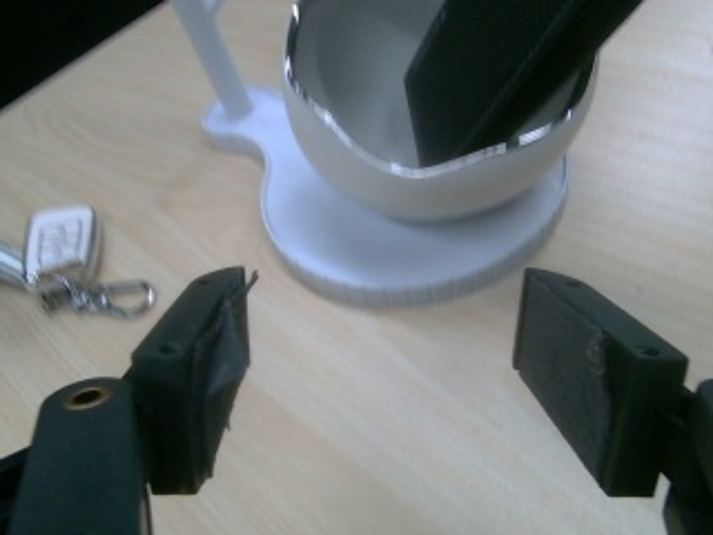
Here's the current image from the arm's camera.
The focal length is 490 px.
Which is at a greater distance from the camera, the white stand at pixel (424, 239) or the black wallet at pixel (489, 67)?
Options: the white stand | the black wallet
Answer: the white stand
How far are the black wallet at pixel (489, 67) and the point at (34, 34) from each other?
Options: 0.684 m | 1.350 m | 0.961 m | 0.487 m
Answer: 0.684 m
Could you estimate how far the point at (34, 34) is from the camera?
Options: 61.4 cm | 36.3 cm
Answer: 61.4 cm
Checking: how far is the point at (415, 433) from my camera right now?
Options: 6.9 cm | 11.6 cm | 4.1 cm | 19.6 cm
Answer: 19.6 cm
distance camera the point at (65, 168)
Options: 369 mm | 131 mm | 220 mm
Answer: 369 mm
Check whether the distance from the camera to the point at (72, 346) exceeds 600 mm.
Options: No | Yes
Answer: No
